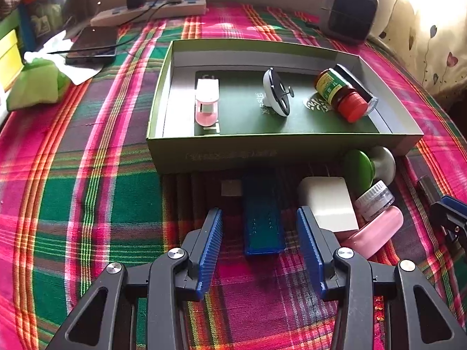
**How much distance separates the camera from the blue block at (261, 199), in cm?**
About 12.6 cm

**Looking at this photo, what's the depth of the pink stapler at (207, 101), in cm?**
About 14.8 cm

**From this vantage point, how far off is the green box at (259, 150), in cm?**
About 13.3 cm

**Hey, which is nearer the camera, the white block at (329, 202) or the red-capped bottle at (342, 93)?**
The white block

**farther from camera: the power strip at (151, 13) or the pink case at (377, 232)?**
The power strip

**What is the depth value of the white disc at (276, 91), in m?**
About 0.171 m

